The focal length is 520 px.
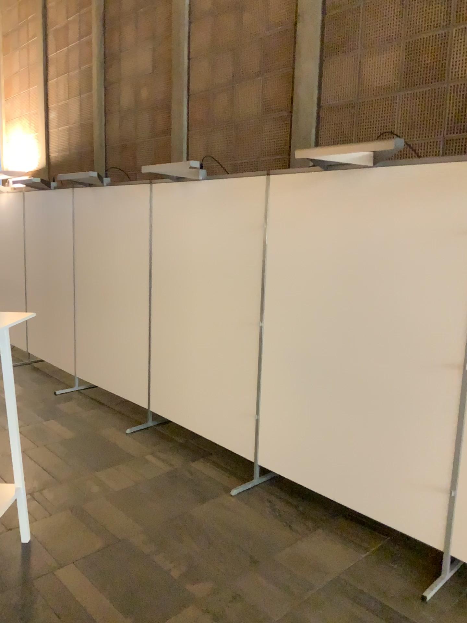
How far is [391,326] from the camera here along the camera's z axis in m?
2.53

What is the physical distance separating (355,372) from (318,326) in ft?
1.06

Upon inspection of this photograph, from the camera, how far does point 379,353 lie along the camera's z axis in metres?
2.59

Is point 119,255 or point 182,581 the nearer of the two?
point 182,581

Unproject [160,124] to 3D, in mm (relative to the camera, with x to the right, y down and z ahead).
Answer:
(-583, -1462, 4176)

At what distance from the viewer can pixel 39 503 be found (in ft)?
9.78

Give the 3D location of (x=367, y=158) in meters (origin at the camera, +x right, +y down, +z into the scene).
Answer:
(0.62, -0.67, 2.37)

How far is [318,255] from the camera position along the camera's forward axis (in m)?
2.81

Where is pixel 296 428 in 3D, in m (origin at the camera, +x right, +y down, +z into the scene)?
(0.38, 0.72, 3.02)

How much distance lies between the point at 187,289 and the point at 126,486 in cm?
136

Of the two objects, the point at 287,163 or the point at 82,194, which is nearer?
the point at 287,163

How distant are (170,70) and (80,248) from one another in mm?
1799

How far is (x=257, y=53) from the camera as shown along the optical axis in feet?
11.0

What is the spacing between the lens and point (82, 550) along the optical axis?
257cm

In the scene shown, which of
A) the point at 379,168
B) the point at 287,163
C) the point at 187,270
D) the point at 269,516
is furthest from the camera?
the point at 187,270

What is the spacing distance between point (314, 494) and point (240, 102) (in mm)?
2562

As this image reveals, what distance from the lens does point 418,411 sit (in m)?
2.46

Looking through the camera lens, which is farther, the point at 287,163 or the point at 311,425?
the point at 287,163

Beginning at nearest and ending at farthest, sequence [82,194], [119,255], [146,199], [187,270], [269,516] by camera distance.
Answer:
[269,516]
[187,270]
[146,199]
[119,255]
[82,194]

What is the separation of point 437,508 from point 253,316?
1.44 m

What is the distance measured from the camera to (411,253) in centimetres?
243

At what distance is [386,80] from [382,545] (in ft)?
7.92

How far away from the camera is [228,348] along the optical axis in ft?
11.1
